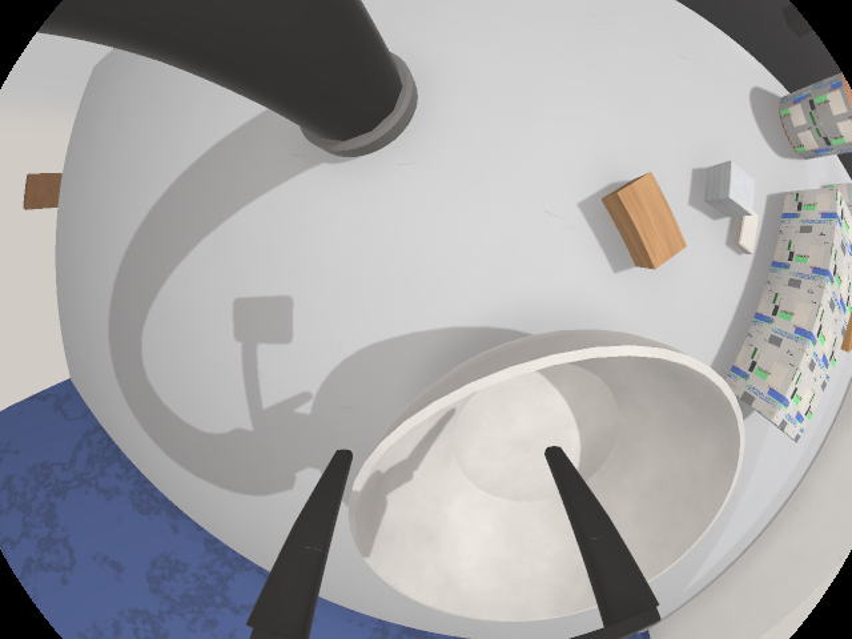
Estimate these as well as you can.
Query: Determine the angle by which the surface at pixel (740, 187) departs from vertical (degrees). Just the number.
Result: 90
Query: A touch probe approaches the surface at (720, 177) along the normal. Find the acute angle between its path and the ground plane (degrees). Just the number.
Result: 0
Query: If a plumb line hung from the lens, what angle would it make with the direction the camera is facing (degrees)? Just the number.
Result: 16
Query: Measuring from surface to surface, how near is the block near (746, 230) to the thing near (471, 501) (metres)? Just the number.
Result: 0.139
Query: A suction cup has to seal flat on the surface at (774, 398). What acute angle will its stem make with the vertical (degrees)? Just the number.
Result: 89
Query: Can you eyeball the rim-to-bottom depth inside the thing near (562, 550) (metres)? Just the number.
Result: 0.103
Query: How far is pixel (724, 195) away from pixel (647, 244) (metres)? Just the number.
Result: 0.090
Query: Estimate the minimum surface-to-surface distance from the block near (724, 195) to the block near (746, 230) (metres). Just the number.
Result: 0.009
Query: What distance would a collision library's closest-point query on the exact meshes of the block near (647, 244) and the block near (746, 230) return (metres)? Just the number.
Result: 0.077
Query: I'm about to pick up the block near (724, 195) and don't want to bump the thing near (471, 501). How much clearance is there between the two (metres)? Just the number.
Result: 0.134
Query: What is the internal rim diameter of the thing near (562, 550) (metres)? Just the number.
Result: 0.219
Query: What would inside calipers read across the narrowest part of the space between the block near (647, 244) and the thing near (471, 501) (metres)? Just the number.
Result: 0.055
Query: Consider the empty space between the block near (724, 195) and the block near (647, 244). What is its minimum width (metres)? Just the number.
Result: 0.058
